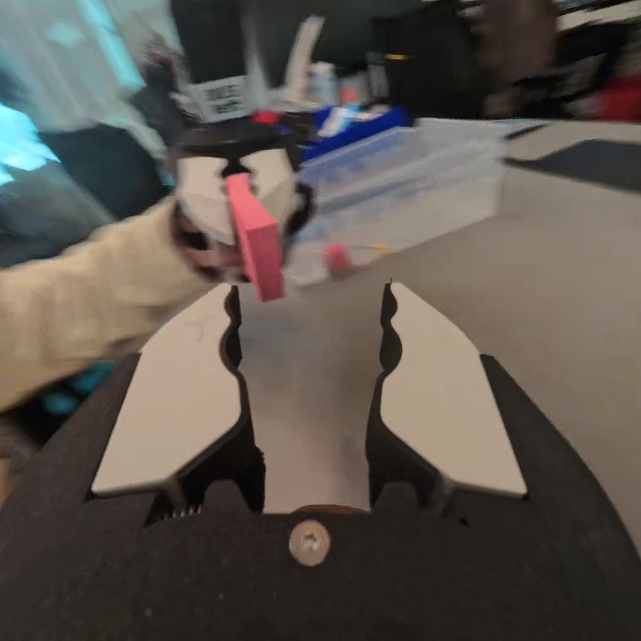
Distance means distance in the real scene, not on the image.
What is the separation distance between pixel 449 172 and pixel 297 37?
3.67 m

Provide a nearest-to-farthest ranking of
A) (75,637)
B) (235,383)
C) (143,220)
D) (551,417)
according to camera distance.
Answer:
(75,637) → (235,383) → (551,417) → (143,220)

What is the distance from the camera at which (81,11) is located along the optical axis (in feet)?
12.12

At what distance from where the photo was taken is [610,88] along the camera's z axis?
2.02m

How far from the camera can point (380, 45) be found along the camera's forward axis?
1269mm

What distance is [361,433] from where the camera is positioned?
9.52 inches

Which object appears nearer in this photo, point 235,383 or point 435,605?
point 435,605

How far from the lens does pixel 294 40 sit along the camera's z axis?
3054mm

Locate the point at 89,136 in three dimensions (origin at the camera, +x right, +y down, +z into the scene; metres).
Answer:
(-0.818, -0.652, 1.147)

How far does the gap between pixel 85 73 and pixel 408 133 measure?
537.3 centimetres

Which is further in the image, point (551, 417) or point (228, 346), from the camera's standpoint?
point (551, 417)

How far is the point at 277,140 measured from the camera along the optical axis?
23.6 centimetres

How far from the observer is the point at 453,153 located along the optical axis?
36.2 cm

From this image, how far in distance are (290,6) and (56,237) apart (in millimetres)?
3442

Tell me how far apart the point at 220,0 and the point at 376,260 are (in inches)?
11.62

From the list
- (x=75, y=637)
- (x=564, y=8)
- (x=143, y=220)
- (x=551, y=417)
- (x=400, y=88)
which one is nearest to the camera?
(x=75, y=637)

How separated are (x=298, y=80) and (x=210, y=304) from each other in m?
2.40

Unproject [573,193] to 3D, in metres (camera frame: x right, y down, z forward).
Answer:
(0.305, -0.155, 0.406)

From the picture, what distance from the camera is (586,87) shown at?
235.8cm

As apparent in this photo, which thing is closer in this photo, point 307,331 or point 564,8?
point 307,331

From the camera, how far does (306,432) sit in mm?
256

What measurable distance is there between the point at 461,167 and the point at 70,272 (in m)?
0.44

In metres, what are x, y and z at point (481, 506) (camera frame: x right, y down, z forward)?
(0.028, 0.032, 0.059)
